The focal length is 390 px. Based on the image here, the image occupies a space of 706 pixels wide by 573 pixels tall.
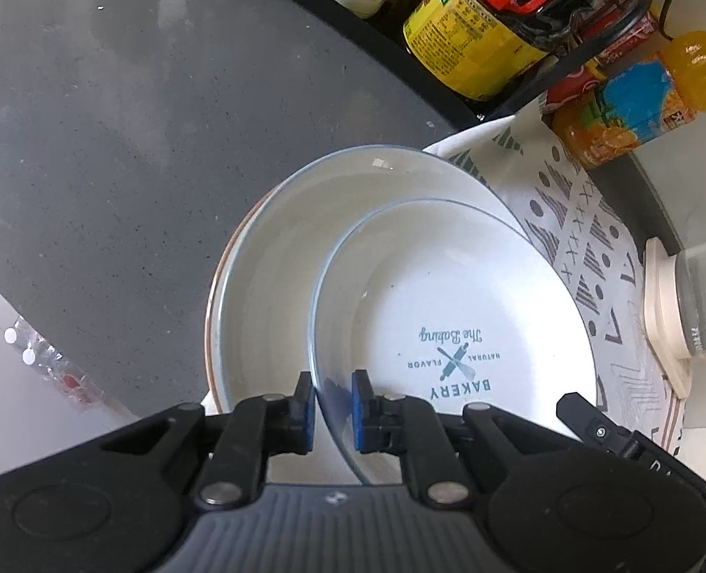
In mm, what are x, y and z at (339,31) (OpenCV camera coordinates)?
(-9, -205, 264)

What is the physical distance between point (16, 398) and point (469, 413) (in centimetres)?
81.3

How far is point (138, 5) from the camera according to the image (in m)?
0.195

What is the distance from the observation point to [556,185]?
0.340 metres

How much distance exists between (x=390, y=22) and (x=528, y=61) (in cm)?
12.0

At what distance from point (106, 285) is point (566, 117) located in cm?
44.2

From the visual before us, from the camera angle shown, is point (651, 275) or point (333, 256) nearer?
point (333, 256)

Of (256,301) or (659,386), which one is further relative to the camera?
(659,386)

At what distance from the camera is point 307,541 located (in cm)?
4.8

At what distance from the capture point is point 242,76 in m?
0.220

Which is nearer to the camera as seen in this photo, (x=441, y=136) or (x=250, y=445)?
(x=250, y=445)

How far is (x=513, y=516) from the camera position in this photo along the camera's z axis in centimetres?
5.1

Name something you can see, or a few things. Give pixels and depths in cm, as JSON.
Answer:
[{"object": "larger plate", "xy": [277, 274], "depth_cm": 15.8}, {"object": "desk", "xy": [105, 123], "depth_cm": 17.7}]

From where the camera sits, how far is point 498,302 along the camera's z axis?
208 mm

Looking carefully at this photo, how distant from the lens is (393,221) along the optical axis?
0.185m

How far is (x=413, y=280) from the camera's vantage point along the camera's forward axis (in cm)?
19.3

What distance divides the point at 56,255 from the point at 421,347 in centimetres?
19.3

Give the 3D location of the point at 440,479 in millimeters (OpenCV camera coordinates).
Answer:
(17, 36, 64)
